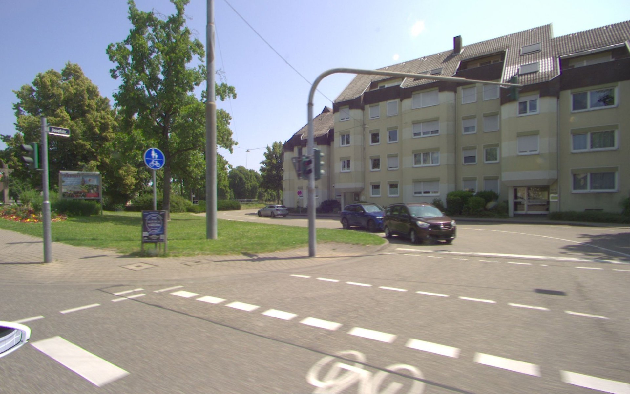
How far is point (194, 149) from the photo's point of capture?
23907 mm

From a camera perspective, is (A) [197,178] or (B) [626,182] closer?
(B) [626,182]

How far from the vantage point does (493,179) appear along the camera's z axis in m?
28.5

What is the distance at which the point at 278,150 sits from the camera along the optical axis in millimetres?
69238

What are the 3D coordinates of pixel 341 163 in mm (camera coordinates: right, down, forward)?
(2911, -4235, 36033)

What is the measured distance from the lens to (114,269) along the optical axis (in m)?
7.64

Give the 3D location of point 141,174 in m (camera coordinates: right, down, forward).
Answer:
(-22.81, -3.64, 42.19)

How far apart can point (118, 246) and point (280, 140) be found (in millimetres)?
63365

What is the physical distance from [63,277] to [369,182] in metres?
30.8

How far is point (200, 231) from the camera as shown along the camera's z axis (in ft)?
55.0

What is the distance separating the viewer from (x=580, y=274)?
7185 mm

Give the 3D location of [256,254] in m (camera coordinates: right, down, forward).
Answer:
(-1.81, 1.53, 9.92)

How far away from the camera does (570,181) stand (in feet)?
74.7

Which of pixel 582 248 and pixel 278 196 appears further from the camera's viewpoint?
pixel 278 196

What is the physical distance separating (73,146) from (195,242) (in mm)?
33687

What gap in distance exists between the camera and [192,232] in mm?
15991

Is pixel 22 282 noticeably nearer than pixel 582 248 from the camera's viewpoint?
Yes

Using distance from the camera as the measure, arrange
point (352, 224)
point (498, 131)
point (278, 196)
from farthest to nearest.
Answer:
point (278, 196), point (498, 131), point (352, 224)

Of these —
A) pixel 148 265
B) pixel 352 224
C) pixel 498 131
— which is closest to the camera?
pixel 148 265

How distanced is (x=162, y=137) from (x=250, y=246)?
18462mm

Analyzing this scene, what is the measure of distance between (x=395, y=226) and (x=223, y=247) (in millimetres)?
8273

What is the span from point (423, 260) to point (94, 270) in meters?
8.39

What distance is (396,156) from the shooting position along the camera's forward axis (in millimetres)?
33570
